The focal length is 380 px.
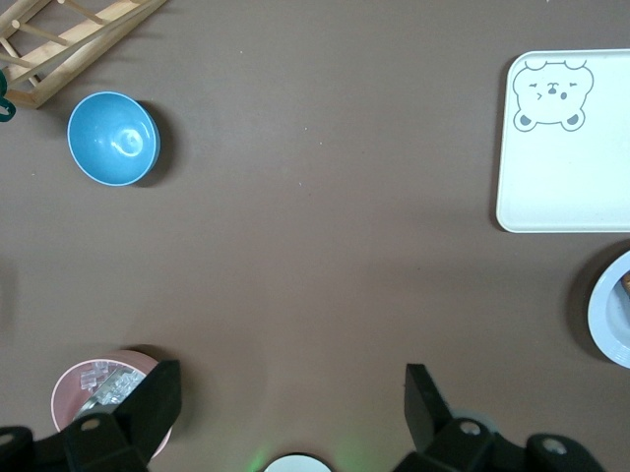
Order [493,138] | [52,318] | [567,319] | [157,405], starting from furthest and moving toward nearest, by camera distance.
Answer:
[52,318] → [567,319] → [493,138] → [157,405]

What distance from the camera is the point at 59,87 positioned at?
59.0 centimetres

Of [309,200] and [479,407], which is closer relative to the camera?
[309,200]

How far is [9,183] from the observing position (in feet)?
2.076

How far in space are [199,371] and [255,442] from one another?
0.173m

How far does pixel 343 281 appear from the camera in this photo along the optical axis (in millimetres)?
639

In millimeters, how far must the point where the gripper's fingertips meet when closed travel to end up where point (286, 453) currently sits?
643

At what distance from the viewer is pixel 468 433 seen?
10.2cm

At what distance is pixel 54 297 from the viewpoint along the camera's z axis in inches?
26.37

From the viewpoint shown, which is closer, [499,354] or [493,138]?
[493,138]

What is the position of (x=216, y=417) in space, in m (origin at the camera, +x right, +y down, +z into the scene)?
(-0.189, 0.328, 0.701)

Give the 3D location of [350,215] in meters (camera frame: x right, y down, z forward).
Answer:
(0.053, -0.040, 0.616)

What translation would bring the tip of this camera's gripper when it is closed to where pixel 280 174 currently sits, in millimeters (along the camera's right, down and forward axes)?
(-50, -167, 445)

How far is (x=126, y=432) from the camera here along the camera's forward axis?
11.2 centimetres

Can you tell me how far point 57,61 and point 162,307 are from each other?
0.422 metres

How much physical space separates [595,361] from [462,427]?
2.328 ft

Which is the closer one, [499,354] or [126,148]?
[126,148]

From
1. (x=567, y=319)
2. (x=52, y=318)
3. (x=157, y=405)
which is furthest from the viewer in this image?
(x=52, y=318)

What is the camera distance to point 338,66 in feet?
1.879

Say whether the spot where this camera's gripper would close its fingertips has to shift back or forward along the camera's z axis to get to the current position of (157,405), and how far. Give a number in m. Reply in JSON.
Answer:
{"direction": "back", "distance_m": 0.036}

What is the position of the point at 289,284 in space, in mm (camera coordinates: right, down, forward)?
(-48, 75, 644)

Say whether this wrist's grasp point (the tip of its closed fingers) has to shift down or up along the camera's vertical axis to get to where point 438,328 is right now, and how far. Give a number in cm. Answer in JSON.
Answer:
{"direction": "down", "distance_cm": 8.8}

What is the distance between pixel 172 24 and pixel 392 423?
2.481 feet

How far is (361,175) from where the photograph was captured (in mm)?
603

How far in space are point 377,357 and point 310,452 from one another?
0.230 meters

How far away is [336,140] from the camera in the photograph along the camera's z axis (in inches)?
23.40

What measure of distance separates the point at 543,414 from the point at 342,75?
26.49 inches
